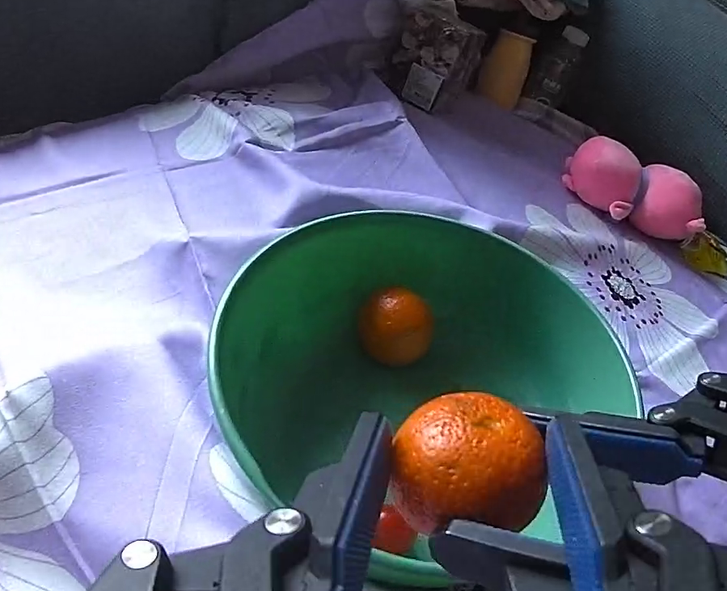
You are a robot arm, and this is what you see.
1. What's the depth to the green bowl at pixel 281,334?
274 mm or so.
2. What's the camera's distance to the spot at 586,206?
Depth: 528 mm.
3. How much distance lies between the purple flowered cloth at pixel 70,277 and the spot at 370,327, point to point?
Roughly 213 mm.
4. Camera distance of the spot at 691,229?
The spot at 691,229 sits about 476 mm away.
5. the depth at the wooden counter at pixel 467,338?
I can't tell, because I don't see any wooden counter.
